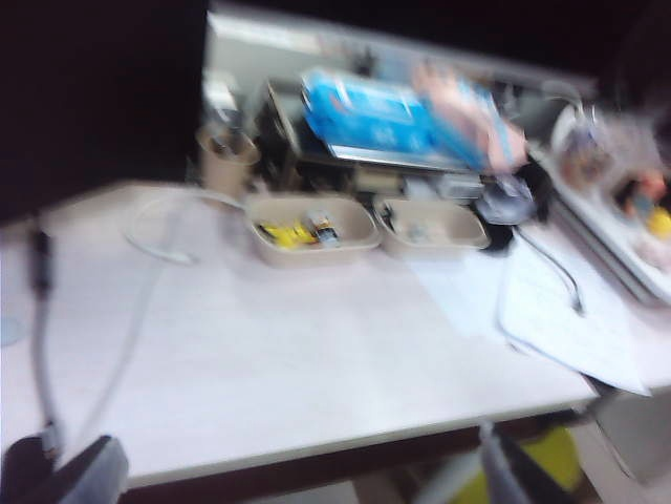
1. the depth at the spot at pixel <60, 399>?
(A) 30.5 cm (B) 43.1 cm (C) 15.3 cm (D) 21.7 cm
B
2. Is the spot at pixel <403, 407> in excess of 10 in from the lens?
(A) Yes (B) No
A
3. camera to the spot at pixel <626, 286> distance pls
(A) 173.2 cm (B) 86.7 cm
B
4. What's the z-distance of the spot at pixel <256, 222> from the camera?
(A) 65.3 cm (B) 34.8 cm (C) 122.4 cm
A
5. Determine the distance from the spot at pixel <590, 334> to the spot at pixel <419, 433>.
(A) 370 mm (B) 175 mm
A
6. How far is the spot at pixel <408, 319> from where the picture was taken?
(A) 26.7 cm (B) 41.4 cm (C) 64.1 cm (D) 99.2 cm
C
